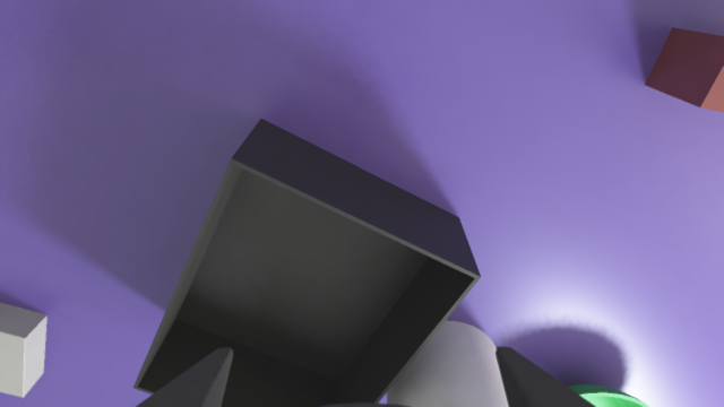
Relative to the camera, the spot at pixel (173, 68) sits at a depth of 0.237 m.
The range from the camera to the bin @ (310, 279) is 0.296 m.
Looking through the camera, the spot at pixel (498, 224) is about 0.278 m away.
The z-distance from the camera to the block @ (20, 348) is 0.301 m.
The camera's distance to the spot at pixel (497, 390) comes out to 0.270 m.
